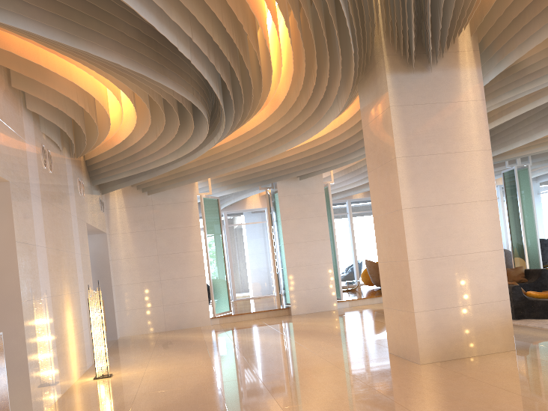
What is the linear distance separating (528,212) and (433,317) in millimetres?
12539

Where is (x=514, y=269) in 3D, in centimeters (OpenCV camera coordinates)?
(563, 148, 1517)

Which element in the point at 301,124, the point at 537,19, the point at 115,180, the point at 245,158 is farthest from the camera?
the point at 115,180

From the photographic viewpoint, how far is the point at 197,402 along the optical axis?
7.16m

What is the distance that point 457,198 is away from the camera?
26.3 ft

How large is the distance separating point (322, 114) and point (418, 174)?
2.81 metres

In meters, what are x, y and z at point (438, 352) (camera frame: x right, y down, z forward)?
(1.97, 1.76, 7.79)

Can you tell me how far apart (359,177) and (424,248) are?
1190 cm

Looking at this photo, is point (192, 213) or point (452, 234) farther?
point (192, 213)

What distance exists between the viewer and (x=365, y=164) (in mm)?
17735

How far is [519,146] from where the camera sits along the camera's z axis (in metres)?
17.1

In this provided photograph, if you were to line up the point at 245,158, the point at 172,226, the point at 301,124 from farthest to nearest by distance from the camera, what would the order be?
1. the point at 172,226
2. the point at 245,158
3. the point at 301,124

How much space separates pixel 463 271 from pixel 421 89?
2.28m

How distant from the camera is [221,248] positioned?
59.6ft

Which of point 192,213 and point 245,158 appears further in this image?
point 192,213

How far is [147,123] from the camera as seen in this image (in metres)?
11.2

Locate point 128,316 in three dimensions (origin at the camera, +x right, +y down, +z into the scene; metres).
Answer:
(-3.67, 2.81, 16.93)

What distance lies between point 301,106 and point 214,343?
4989mm

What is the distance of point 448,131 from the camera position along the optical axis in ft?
26.5

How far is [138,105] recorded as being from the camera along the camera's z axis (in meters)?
11.8

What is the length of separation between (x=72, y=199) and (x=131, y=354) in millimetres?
3146

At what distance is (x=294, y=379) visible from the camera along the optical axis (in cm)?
784

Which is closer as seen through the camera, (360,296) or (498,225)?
(498,225)
